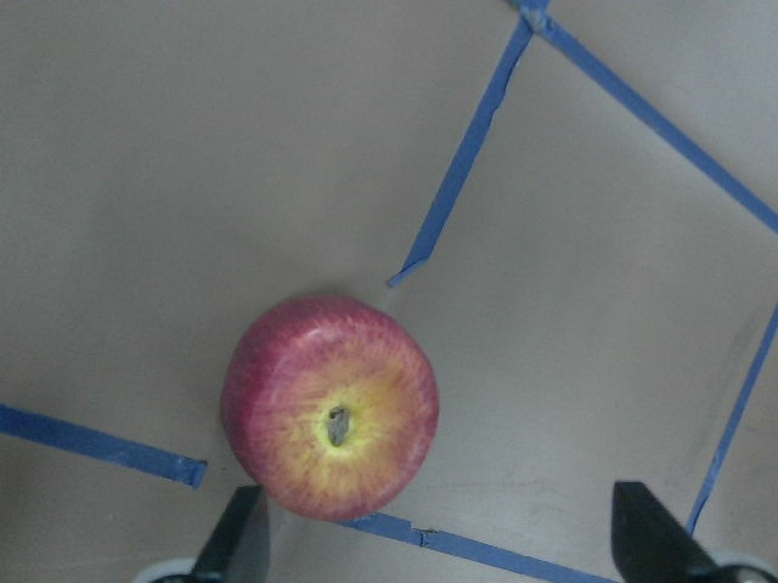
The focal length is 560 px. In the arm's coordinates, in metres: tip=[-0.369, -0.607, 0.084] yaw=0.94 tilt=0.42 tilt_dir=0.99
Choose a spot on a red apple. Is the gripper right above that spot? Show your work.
Red apple: at (331, 394)
Spot straight below the gripper: (363, 432)
Error right in the picture: about -0.012 m
Error up in the picture: about 0.017 m
Picture right, in the arm's axes = (cos(yaw), sin(yaw)) = (cos(0.94), sin(0.94)) = (0.590, 0.808)
Picture up, in the arm's axes = (-sin(yaw), cos(yaw)) = (-0.808, 0.590)
Move = error right * picture right + error up * picture up = -0.012 * (0.590, 0.808) + 0.017 * (-0.808, 0.590) = (-0.021, 0.000) m
Goal = tip + move = (-0.369, -0.607) + (-0.021, 0.000) = (-0.390, -0.607) m
Distance to move = sqrt((-0.021)^2 + 0.000^2) = 0.021 m
Lined up (within 0.02 m)? 0.021 >= 0.02, so no
